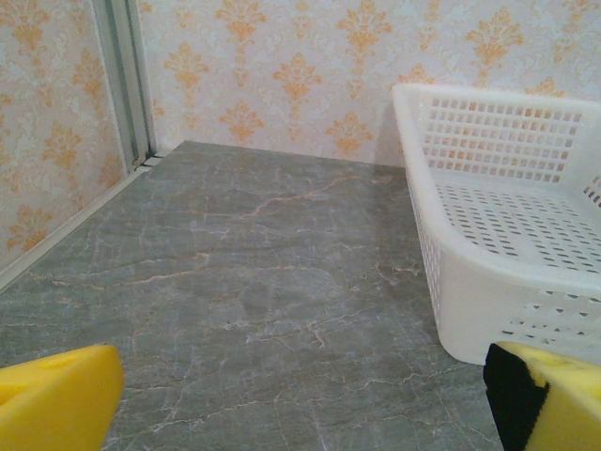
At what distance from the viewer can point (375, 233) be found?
35.0 cm

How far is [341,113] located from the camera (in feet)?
1.529

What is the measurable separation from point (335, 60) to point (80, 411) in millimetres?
438

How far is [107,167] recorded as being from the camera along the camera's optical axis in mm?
477

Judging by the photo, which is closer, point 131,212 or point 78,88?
point 131,212

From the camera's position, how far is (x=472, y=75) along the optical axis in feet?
1.379

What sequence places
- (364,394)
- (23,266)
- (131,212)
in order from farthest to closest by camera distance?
(131,212) → (23,266) → (364,394)

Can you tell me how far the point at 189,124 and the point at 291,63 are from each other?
0.539ft

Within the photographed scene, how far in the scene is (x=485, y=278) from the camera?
0.167 metres

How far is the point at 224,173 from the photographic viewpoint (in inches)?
17.24

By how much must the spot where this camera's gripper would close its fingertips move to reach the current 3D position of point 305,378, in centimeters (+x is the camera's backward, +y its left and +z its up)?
(-12.4, -0.5, -5.5)

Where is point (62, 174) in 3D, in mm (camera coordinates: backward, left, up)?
(-402, 256, 57)

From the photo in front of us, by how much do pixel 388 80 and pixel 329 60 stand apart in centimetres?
7.4

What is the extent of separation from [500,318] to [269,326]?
0.138 meters

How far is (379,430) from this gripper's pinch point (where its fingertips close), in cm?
13.2

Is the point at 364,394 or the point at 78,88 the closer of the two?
the point at 364,394

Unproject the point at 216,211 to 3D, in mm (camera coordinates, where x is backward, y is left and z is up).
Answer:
(-365, 79, 14)

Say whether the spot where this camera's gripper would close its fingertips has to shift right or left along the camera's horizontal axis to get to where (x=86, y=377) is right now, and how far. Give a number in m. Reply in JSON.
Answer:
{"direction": "left", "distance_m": 0.048}

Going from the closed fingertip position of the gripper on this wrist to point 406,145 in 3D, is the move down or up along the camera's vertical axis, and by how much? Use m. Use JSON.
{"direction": "up", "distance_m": 0.093}

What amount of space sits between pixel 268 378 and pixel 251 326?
4.1 centimetres

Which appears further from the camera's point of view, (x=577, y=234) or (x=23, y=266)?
(x=577, y=234)

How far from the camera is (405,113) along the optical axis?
32.5 cm

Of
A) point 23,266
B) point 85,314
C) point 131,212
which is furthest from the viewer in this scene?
point 131,212

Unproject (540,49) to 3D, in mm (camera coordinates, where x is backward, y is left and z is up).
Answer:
(-397, -265, 192)

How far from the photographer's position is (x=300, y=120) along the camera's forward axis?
18.87 inches

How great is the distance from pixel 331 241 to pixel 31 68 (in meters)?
0.325

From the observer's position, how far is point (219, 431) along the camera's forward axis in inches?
7.43
